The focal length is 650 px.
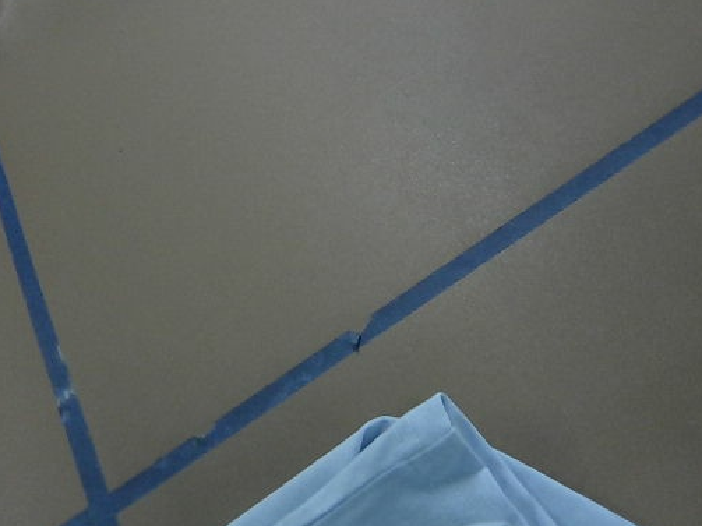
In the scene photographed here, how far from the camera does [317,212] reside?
313mm

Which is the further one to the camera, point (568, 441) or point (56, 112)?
point (56, 112)

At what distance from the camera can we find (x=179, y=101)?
38.4cm

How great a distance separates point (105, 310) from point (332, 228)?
0.12 meters

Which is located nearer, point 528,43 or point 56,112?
point 528,43

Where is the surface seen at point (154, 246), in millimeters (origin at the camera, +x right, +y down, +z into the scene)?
(-100, -9, 334)

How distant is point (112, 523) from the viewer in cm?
26.6

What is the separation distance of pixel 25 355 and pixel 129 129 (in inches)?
5.56

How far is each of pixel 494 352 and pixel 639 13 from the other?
0.19m

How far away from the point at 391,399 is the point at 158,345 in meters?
0.12

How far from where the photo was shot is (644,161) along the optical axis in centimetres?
27.2

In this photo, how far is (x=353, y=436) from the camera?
247 millimetres

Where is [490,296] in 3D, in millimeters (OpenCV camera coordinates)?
(57, 14, 263)

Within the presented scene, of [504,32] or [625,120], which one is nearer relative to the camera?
[625,120]

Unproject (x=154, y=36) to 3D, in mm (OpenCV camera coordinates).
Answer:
(-126, -145, 422)

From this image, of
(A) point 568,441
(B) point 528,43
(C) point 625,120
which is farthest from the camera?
(B) point 528,43

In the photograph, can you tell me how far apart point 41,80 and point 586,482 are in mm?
409

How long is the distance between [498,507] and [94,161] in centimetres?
29.3

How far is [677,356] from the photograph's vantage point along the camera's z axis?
0.23 metres

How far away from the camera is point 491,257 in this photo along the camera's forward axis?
0.27 m

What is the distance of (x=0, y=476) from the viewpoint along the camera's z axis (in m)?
0.29

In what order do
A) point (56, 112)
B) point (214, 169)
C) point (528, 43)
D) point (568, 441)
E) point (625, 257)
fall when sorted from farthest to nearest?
point (56, 112) → point (214, 169) → point (528, 43) → point (625, 257) → point (568, 441)

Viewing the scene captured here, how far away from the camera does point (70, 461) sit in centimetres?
28.7
